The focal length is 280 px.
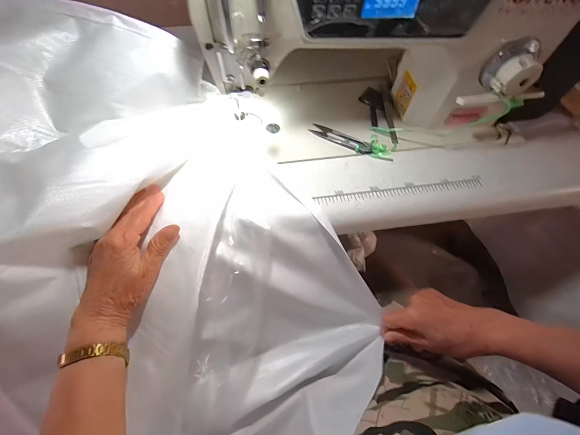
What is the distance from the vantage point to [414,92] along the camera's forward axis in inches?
15.75

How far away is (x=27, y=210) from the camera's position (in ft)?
0.83

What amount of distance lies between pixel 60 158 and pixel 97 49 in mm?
142

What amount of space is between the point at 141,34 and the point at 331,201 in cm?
30.5

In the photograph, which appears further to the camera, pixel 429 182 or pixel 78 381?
pixel 429 182

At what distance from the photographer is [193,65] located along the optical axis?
36.6 centimetres

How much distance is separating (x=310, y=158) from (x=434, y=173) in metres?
0.17

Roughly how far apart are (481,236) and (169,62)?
0.76 metres

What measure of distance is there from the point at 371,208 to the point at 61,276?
1.190ft

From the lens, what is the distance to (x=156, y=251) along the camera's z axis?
0.981 ft

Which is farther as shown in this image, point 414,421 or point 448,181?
point 448,181

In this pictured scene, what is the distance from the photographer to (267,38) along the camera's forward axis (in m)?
0.30

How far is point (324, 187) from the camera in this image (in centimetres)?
37.9

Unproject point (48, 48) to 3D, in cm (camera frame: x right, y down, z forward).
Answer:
(-27.2, -19.0, 31.4)

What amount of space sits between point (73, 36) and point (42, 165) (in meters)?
0.17

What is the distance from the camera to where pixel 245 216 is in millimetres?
347

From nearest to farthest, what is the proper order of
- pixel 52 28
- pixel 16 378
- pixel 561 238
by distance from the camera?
pixel 16 378, pixel 52 28, pixel 561 238

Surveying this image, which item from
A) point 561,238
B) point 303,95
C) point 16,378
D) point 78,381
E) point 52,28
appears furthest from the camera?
point 561,238

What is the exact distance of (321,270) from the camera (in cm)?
38.3

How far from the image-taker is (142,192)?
347 millimetres

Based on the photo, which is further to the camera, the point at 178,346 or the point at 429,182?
the point at 429,182

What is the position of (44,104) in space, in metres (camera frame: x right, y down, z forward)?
(-0.275, -0.127, 0.313)

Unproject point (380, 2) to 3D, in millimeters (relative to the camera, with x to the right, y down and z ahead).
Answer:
(91, -216, 280)
